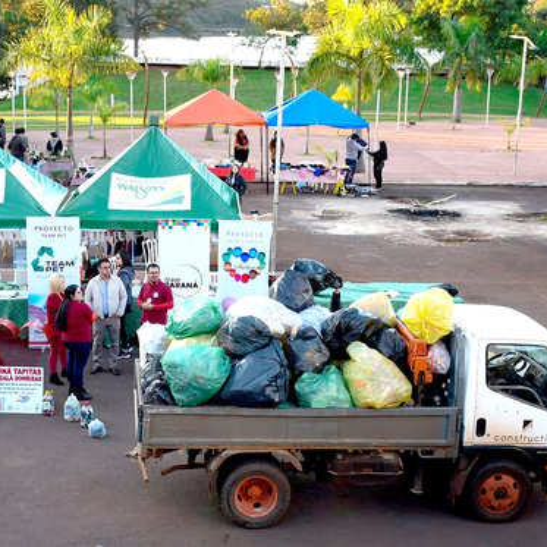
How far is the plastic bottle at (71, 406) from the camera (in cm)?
985.9
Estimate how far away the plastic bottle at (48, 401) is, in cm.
1001.6
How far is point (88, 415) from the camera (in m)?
9.711
